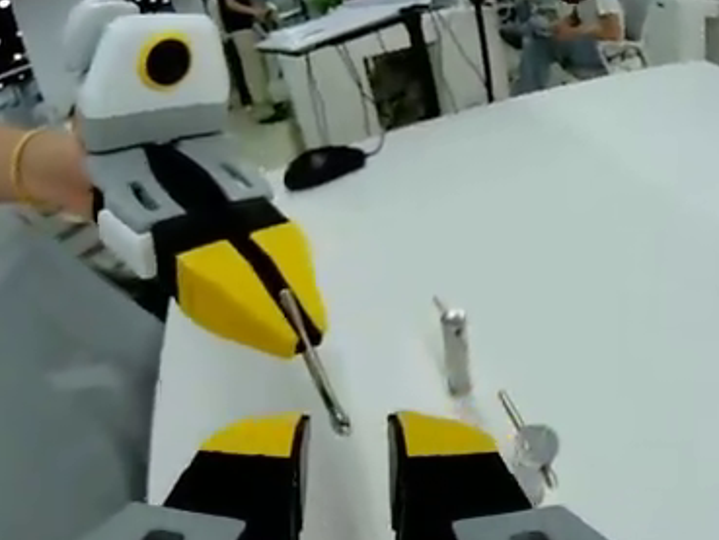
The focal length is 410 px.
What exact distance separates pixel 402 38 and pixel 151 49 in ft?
6.47

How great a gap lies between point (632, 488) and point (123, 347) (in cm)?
38.1

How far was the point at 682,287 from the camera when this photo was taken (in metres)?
0.25

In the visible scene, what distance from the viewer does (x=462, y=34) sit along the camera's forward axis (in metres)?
1.79

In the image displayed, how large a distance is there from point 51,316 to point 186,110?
0.700 ft

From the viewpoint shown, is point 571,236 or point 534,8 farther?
point 534,8

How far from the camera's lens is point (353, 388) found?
263mm

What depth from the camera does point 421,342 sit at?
0.924 feet

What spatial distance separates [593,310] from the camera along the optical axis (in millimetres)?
261

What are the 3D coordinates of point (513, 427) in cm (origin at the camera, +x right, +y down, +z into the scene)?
(8.8, 9.1, 21.4)

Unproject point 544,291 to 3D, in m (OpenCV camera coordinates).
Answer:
(0.139, 0.018, 0.289)

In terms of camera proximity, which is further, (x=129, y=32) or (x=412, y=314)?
(x=412, y=314)

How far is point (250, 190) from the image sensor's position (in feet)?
0.55

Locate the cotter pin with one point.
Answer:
(318, 365)

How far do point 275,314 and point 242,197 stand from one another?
0.06m

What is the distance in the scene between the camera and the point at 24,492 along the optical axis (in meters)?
0.17

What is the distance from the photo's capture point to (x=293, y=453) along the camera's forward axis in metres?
0.09

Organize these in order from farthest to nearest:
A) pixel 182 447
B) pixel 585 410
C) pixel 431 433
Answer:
pixel 182 447 > pixel 585 410 > pixel 431 433
